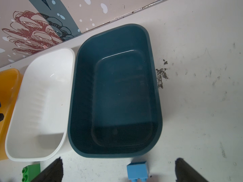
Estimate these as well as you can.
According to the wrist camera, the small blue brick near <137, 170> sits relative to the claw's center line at 3 in down.
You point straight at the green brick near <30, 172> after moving 8 in to the left and 6 in down.
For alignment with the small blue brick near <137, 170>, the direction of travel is right.
